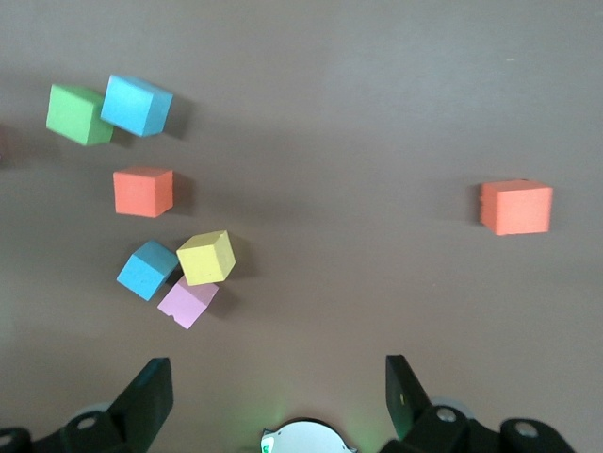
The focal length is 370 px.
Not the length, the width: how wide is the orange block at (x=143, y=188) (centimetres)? 7.9
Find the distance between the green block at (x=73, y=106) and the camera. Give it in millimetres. 486
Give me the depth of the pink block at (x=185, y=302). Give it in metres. 0.560
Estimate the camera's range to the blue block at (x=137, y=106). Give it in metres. 0.476
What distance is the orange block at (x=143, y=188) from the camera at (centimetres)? 51.1
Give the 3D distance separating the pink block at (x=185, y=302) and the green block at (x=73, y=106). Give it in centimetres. 31.5
